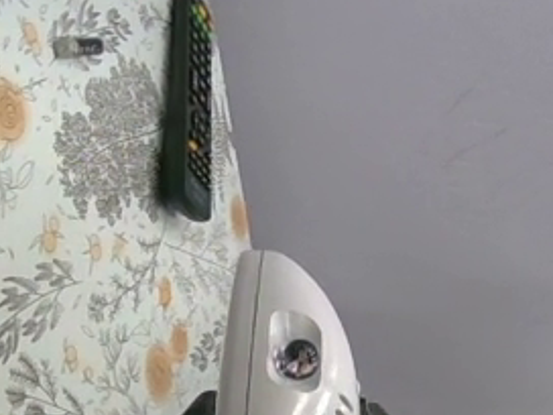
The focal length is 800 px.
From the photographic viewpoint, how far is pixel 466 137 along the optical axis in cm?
71.6

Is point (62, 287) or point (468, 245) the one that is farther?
point (468, 245)

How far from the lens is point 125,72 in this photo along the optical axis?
1.719 ft

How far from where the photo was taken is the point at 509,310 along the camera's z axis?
29.05 inches

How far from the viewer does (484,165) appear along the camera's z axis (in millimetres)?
717

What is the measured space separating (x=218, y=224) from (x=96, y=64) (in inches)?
7.94

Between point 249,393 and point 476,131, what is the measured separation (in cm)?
64.4

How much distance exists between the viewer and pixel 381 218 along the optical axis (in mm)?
751

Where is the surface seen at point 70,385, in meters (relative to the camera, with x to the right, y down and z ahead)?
(-0.108, 0.093, 0.413)

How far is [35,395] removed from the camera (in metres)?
0.384

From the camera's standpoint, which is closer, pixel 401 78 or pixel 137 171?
pixel 137 171

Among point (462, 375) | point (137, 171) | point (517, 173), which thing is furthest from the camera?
point (462, 375)

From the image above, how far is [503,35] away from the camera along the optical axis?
69.2cm

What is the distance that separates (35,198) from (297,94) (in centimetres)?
37.8

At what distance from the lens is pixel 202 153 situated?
0.571 metres

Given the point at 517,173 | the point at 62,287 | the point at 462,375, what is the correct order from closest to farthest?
1. the point at 62,287
2. the point at 517,173
3. the point at 462,375

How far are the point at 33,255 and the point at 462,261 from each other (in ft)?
1.481

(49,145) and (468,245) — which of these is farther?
(468,245)

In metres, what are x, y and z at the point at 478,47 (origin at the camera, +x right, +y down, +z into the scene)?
(0.173, -0.134, 0.699)

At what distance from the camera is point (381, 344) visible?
2.556 ft

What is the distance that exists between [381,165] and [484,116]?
101mm

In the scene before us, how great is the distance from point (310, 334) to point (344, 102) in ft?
2.101

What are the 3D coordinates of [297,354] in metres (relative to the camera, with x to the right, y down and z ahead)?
(0.003, 0.020, 0.108)
